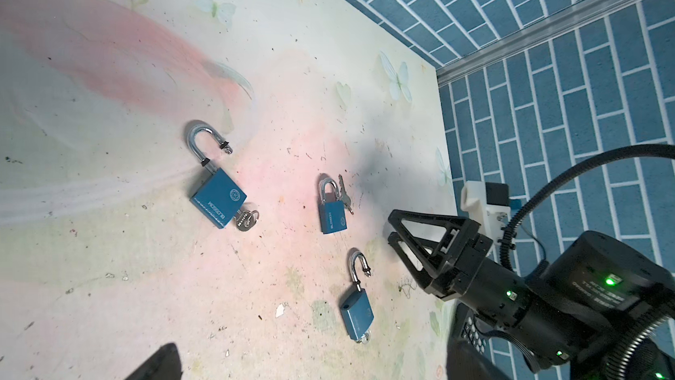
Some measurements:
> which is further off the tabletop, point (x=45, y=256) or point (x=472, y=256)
Point (x=472, y=256)
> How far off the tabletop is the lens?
23.4 centimeters
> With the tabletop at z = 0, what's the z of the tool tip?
15.9 centimeters
